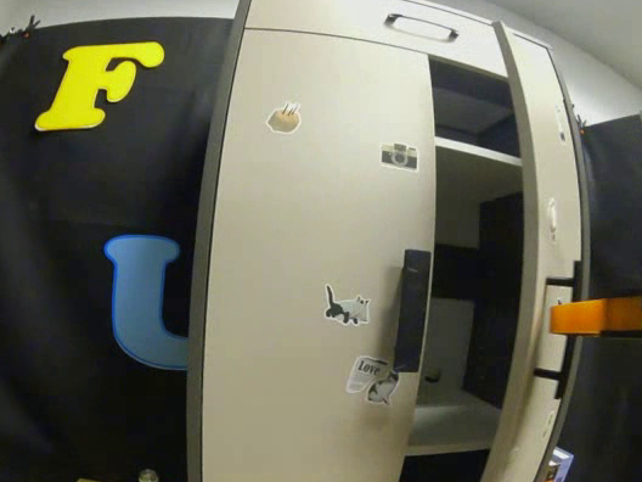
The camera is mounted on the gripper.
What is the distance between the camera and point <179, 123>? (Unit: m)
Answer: 0.797
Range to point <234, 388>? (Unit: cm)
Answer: 39.1
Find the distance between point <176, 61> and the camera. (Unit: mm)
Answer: 815
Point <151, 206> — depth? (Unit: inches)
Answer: 30.0
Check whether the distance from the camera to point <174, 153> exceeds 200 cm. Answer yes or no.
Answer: No
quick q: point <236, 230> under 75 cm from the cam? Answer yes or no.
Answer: Yes
